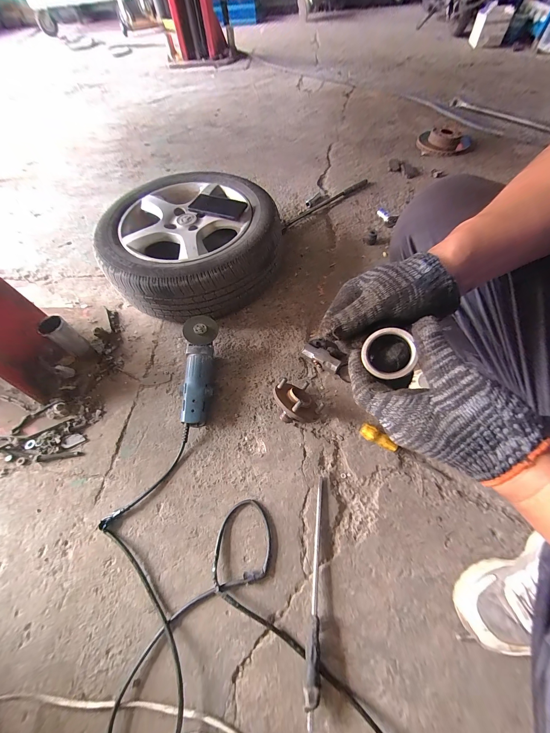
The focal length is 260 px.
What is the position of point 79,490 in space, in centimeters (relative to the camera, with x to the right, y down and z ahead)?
(-41.4, 26.1, 54.5)

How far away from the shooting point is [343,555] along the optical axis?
0.47 meters

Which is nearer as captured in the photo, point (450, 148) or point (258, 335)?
point (258, 335)

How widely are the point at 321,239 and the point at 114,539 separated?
3.338 ft

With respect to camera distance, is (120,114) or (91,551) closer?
(91,551)

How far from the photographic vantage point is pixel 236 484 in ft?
1.78

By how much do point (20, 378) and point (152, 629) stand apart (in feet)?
1.96

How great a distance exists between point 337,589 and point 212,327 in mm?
592

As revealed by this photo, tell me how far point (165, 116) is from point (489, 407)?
2.23 metres

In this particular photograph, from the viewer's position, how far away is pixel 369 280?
241 mm

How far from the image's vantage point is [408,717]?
37.1 centimetres

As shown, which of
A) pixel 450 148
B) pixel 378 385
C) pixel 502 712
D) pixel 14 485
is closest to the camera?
pixel 378 385

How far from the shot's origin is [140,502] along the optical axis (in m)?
0.53

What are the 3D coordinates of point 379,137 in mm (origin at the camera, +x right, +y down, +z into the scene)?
(531, -1162, 1306)

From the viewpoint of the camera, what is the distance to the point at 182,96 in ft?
5.93

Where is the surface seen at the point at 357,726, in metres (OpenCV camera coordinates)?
(0.120, 0.524, 0.375)

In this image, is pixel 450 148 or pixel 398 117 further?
pixel 398 117

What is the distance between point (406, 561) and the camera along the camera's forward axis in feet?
1.51

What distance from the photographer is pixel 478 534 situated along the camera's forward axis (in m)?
0.48

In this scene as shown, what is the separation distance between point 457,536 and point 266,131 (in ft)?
6.22

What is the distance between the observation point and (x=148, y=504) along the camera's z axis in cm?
52.6

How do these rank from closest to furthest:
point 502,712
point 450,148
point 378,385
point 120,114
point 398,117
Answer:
point 378,385
point 502,712
point 450,148
point 398,117
point 120,114

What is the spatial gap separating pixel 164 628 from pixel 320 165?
1620 millimetres
